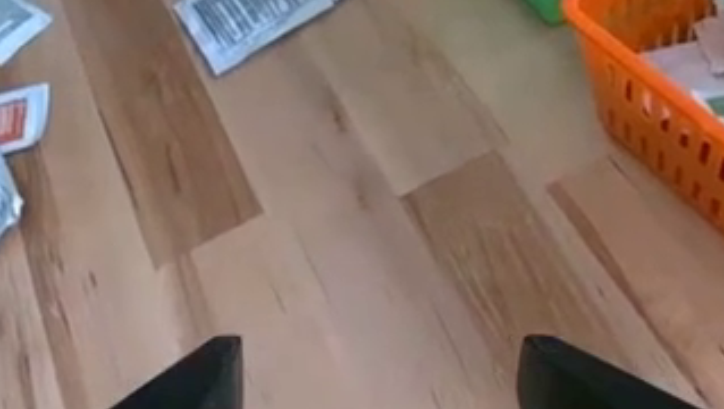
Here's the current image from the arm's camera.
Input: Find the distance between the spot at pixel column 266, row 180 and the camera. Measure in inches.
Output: 10.6in
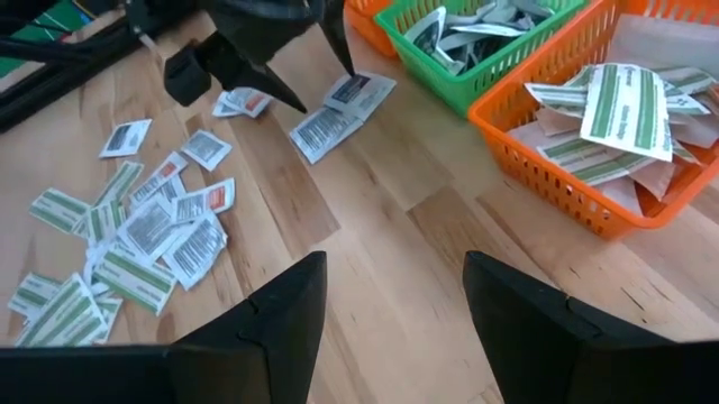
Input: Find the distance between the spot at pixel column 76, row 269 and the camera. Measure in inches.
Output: 13.0in
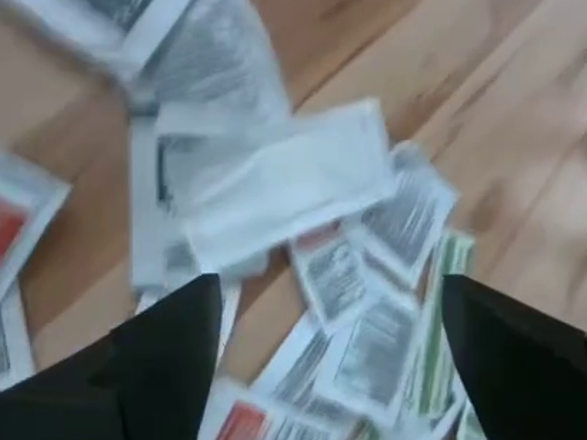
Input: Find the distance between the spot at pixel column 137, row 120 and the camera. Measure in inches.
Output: 5.4in
